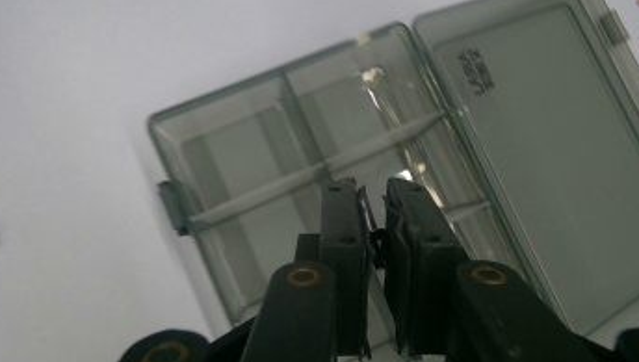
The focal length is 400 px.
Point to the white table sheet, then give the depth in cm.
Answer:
(62,47), 21.9 cm

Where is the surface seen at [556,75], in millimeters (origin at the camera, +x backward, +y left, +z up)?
(-229, -138, 62)

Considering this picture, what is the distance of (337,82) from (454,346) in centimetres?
17.7

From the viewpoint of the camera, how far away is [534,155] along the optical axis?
0.731 feet

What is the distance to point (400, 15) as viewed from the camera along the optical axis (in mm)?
235

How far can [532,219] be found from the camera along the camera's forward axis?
0.219 metres

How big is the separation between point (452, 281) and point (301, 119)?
0.527 ft

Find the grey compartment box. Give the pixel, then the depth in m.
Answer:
[223, 158], 0.215 m

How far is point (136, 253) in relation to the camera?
8.14 inches

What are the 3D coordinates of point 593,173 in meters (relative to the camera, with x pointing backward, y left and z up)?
(-0.225, -0.158, 0.004)

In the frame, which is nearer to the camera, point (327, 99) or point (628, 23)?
point (327, 99)

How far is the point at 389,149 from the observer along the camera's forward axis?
22.3 centimetres

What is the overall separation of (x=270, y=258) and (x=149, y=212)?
0.066 meters

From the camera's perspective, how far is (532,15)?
23.1 cm

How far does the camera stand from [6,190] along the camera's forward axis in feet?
0.678

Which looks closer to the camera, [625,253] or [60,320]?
[60,320]

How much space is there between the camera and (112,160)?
21.2 centimetres

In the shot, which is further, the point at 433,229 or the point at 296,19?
the point at 296,19

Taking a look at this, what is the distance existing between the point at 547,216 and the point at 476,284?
0.184 metres
